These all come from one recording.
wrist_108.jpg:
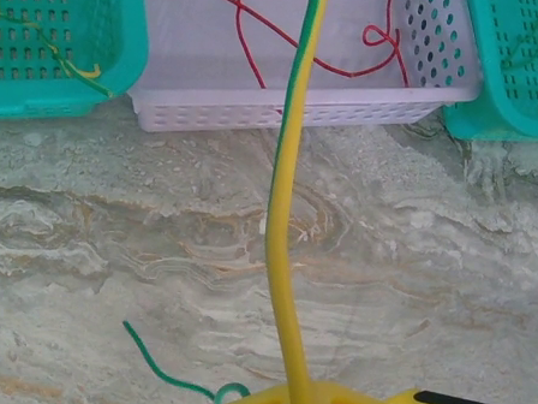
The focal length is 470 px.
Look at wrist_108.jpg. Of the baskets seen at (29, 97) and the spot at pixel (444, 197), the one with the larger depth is the spot at pixel (444, 197).
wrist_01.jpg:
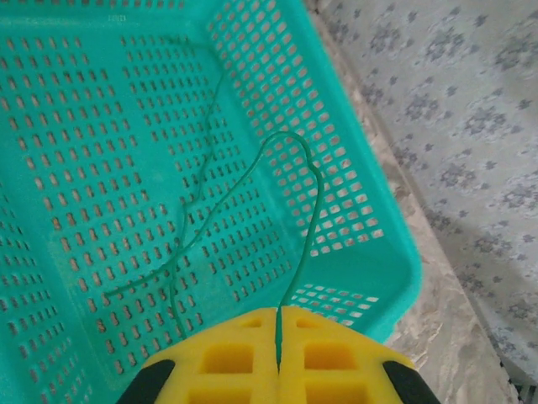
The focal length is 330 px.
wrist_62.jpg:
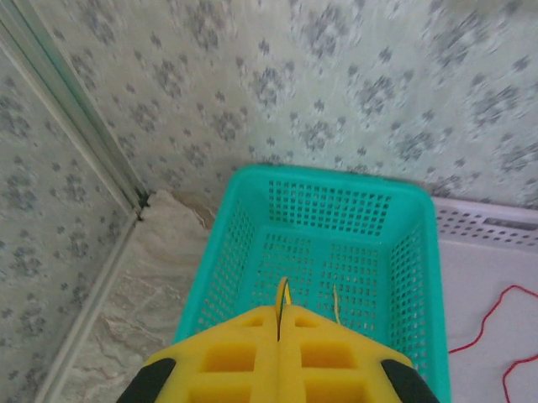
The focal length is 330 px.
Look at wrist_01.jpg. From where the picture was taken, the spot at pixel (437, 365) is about 398 millimeters away.
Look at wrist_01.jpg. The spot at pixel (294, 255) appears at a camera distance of 322 millimeters.
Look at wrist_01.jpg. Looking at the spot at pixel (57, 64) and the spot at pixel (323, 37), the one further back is the spot at pixel (323, 37).
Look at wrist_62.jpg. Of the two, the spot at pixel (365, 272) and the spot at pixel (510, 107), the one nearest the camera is the spot at pixel (510, 107).
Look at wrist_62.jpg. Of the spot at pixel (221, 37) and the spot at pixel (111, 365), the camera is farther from the spot at pixel (111, 365).
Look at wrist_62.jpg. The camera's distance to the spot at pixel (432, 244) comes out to 375 millimeters.
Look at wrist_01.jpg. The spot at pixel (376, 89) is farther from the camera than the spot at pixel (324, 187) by 234 millimeters.
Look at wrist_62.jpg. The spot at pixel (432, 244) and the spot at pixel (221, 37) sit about 319 millimeters from each other.
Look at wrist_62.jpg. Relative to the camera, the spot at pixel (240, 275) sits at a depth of 455 millimeters.
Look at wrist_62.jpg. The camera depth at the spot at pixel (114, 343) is 432 millimeters.
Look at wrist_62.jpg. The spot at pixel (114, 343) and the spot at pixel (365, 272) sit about 351 millimeters from each other.
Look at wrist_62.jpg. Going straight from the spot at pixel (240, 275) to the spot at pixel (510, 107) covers 365 millimeters.
